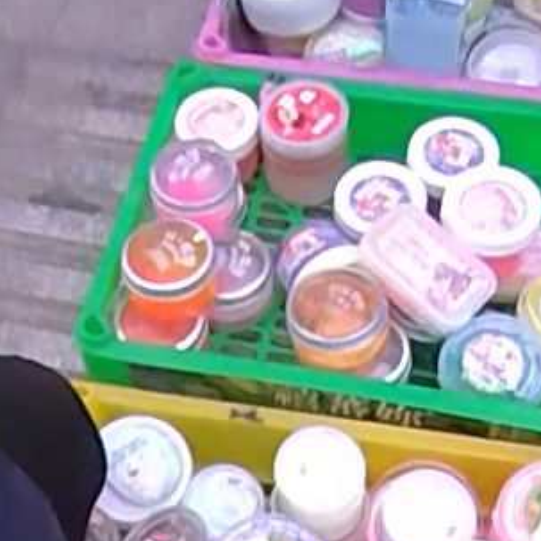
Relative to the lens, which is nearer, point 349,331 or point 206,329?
point 349,331

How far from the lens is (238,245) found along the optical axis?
0.763m

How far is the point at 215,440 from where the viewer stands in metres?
0.656

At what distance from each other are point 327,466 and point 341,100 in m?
0.331

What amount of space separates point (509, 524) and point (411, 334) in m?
0.177

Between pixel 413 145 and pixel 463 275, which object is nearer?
pixel 463 275

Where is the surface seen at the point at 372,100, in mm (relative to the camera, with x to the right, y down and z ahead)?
(83, -139, 820)

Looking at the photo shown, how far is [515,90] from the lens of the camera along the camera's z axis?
2.693ft

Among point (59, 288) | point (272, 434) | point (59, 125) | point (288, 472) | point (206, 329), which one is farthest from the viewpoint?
point (59, 125)

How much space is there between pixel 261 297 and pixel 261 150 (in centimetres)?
12.8

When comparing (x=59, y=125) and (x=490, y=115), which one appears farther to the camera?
(x=59, y=125)

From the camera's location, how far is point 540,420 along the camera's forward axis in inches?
25.54

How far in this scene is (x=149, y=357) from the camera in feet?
2.279

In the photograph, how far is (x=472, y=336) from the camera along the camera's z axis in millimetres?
691

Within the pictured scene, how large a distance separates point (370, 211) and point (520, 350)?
159mm

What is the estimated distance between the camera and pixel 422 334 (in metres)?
0.724

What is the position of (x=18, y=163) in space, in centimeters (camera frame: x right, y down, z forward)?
(-22.8, -9.7, 89.8)

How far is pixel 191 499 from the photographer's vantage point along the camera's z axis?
63.4 cm

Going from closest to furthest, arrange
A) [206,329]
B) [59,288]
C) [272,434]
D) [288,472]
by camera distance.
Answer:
[288,472] < [272,434] < [206,329] < [59,288]

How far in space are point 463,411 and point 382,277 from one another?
106 millimetres

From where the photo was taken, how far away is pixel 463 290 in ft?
2.312

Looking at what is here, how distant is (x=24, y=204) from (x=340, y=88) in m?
0.295

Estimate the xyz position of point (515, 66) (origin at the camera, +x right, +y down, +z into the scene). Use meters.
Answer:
(0.207, -0.173, 0.854)
